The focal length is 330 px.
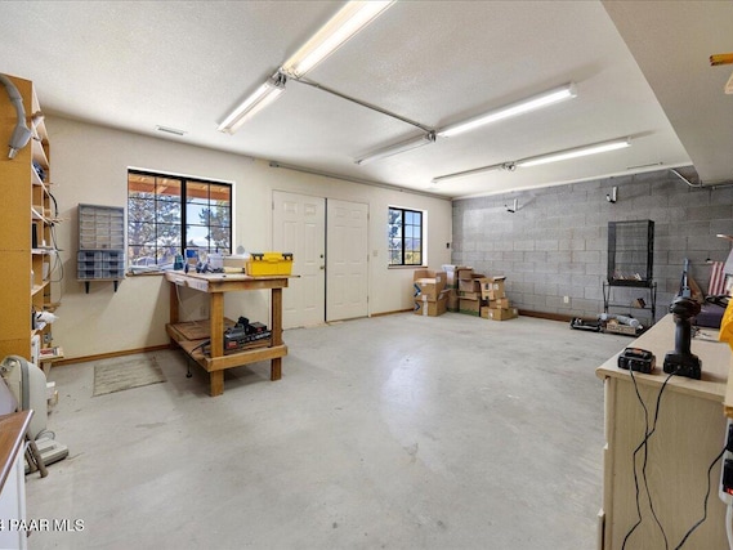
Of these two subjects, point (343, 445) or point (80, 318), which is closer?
point (343, 445)

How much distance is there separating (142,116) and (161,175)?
0.90 meters

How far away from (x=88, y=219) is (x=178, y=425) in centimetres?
257

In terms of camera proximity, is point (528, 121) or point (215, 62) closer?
point (215, 62)

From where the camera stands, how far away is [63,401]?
101 inches

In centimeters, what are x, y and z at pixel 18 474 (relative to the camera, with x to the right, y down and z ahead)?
(-108, 62, 103)

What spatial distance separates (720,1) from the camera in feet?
4.97

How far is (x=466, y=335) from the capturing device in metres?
4.86

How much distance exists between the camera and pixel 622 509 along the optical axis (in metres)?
1.16

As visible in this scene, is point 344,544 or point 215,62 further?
point 215,62

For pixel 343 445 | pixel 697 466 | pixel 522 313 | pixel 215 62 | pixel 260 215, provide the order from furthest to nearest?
pixel 522 313, pixel 260 215, pixel 215 62, pixel 343 445, pixel 697 466

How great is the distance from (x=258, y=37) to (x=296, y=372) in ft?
8.95

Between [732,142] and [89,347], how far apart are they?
268 inches

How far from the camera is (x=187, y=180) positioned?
168 inches

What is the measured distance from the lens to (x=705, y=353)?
4.42 ft

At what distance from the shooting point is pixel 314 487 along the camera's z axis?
1634 mm

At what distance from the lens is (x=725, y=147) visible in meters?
3.24

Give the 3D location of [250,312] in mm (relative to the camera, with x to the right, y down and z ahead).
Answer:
(-1673, 539, 4780)

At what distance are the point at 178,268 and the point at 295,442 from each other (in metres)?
2.86

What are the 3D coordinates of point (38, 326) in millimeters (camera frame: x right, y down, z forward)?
(-2399, 376, 2427)

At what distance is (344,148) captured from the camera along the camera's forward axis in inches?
170

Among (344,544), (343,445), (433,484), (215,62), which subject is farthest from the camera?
(215,62)

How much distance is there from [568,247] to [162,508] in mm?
6571
